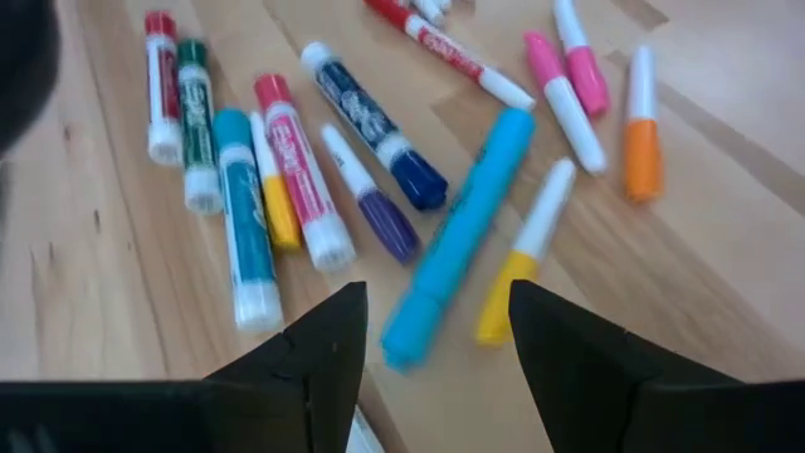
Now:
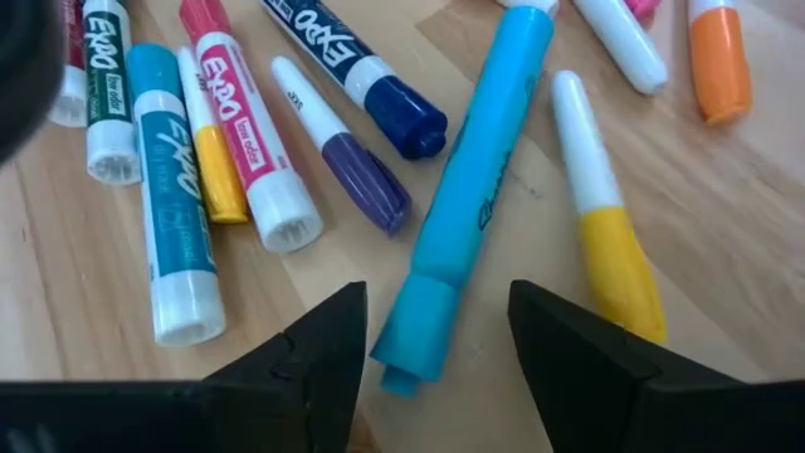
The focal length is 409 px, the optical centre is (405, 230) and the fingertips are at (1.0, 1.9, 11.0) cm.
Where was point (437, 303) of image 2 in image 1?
[430, 313]
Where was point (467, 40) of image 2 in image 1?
[469, 123]
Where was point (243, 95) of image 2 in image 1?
[302, 154]
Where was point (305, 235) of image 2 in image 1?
[342, 261]
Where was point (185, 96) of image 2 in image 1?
[255, 148]
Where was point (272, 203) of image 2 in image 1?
[321, 236]
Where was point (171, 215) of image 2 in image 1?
[248, 240]
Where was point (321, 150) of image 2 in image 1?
[357, 199]
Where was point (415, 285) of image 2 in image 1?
[415, 299]
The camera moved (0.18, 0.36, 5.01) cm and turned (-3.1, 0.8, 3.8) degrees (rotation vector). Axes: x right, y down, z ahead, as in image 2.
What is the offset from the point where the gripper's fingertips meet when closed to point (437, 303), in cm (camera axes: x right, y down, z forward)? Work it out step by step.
Match in image 1: (430, 313)
Lens distortion: small
Corrected for the turn = (430, 313) rotated by (3.1, -0.8, -3.8) degrees = (429, 289)
Disparity in y = 289 − 303 = -14 px
Pixels from centre = 289 − 230 = 59 px
Depth = (focal length × move down − pixels from centre × move ahead) / disparity = (409 × 0.36 − 59 × 5.01) / (-14) = (147.24 − 295.59) / (-14) = -148.35 / (-14) = 10.6 cm
Right of the camera = (x − centre x) × depth / focal length = (437 − 405) × 10.6 / 409 = 0.8 cm
Down from the camera = (y − centre y) × depth / focal length = (303 − 230) × 10.6 / 409 = 1.9 cm
From the fingertips = (right, down, depth) − fingertips = (0.8, 1.9, 10.6) − (1.0, 1.9, 11.0) = (-0.2, 0.0, -0.4) cm
Between the fingers? yes
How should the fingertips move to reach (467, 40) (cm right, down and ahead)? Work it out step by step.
Match in image 1: (469, 123)
Lens distortion: small
Corrected for the turn = (469, 123) rotated by (3.1, -0.8, -3.8) degrees = (456, 95)
Disparity in y = 95 − 40 = 55 px
Pixels from centre = 95 − 230 = -135 px
Depth = (focal length × move down − pixels from centre × move ahead) / disparity = (409 × 0.36 − (-135) × 5.01) / 55 = (147.24 − (-676.35)) / 55 = 823.59 / 55 = 15.0 cm
Right of the camera = (x − centre x) × depth / focal length = (467 − 405) × 15.0 / 409 = 2.3 cm
Down from the camera = (y − centre y) × depth / focal length = (40 − 230) × 15.0 / 409 = -7.0 cm
From the fingertips = (right, down, depth) − fingertips = (2.3, -7.0, 15.0) − (1.0, 1.9, 11.0) = (1.3, -8.9, 4.0) cm
Between the fingers? no
